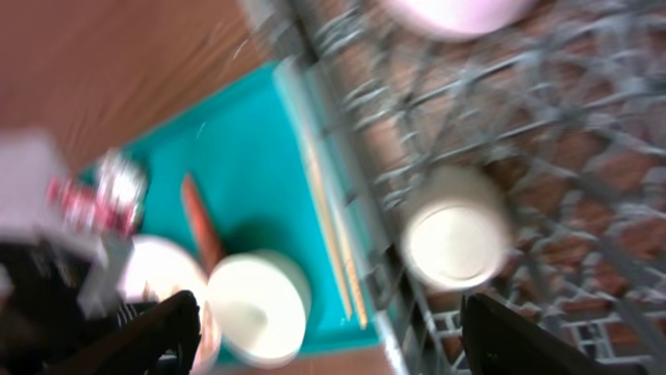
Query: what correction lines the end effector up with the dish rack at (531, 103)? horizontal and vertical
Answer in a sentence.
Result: The alignment correction needed for the dish rack in the end effector's frame is 15.4 cm to the right and 2.1 cm up.
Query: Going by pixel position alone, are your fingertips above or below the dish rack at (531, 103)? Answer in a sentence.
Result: The fingertips appear below the dish rack at (531, 103) in the shot.
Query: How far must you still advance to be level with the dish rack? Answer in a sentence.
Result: For the fingertips to be even with the dish rack, the arm must advance 19.1 cm.
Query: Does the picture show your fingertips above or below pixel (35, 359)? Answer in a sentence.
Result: The fingertips appear above pixel (35, 359) in the picture.
